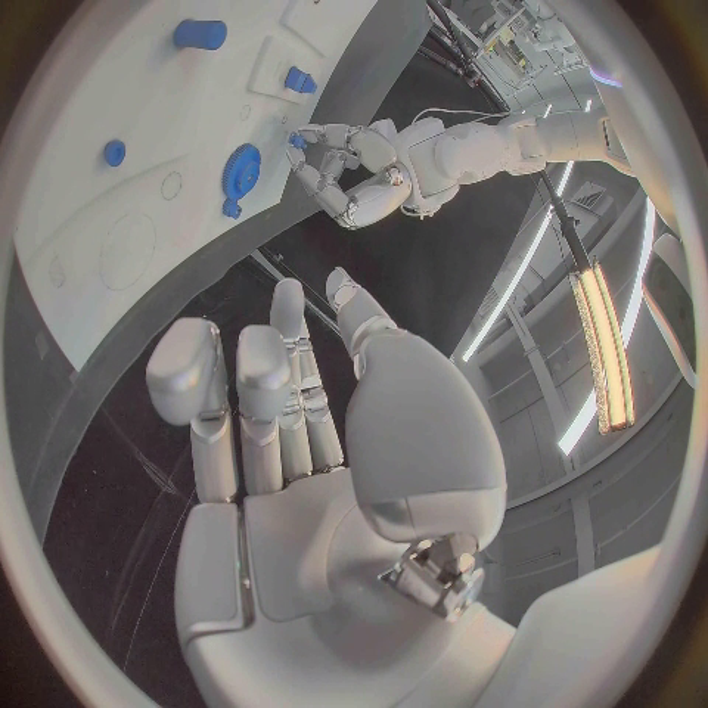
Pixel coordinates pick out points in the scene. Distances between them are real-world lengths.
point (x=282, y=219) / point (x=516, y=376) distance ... 115.8 in
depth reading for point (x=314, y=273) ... 39.4 in
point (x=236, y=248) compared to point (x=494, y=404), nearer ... Point (x=236, y=248)
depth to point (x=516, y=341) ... 85.4 in
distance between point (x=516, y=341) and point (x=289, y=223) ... 119.1 in
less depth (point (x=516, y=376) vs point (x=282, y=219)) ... Point (x=282, y=219)
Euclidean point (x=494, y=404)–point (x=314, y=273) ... 107.0 in
